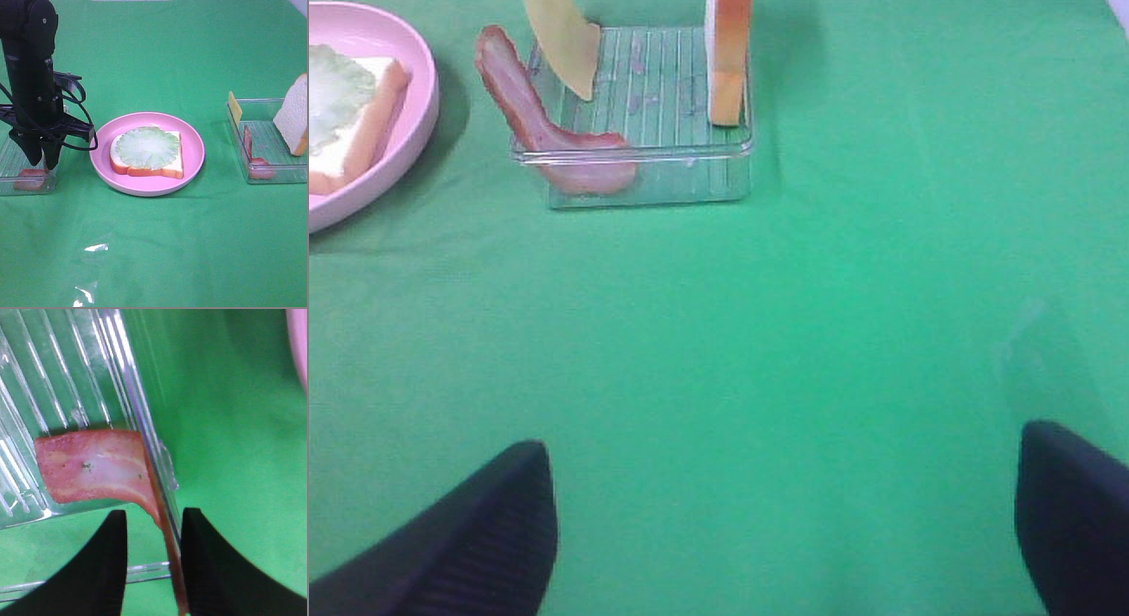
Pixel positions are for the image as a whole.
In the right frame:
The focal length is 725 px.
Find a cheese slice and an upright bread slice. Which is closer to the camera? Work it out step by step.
Cheese slice: at (559, 35), depth ~ 46.9 cm
Upright bread slice: at (728, 44), depth ~ 41.8 cm
Comparison: 41.8 < 46.9
Answer: upright bread slice
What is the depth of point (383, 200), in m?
0.44
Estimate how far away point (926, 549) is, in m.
0.33
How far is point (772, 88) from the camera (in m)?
0.50
